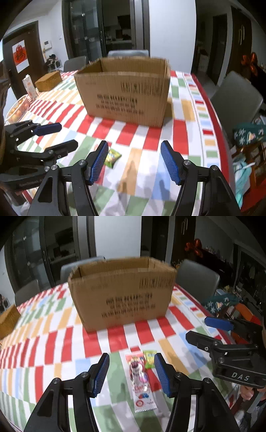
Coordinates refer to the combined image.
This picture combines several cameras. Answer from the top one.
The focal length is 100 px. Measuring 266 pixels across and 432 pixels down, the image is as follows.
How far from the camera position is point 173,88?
0.434 m

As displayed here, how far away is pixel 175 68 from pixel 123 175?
4.751ft

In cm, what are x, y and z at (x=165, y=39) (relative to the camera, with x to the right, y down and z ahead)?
(39.5, -96.6, 101.0)

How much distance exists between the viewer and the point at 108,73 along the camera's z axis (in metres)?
0.195

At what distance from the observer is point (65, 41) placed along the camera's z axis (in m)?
1.262

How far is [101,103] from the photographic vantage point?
0.864 ft

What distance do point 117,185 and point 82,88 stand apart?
0.248 metres

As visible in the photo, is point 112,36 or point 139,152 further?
point 112,36

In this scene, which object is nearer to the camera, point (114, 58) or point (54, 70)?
point (114, 58)

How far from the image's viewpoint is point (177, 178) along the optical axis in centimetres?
6.6

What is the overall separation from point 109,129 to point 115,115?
4.3 centimetres

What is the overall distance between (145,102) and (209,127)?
0.231 metres

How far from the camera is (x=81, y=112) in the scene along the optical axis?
346 millimetres

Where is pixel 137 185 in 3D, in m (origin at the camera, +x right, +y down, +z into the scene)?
(0.006, 0.145, 0.174)

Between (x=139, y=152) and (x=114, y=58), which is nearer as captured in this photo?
(x=139, y=152)

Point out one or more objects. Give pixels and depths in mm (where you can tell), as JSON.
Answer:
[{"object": "carton", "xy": [30, 89]}, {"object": "white basket", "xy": [17, 109]}, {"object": "smaller brown box", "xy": [49, 82], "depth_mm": 514}, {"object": "green packet", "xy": [113, 157], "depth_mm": 211}]

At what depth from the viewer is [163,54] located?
1162 millimetres

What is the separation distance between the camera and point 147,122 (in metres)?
0.268
